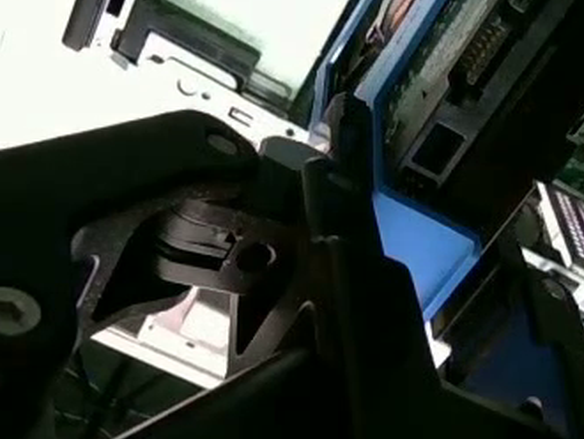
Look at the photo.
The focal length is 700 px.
depth at the spot at x=324, y=254:
96 mm
camera range to the spot at x=223, y=409:
75 mm
farther target (the spot at x=436, y=75, the spot at x=32, y=284):
the spot at x=436, y=75
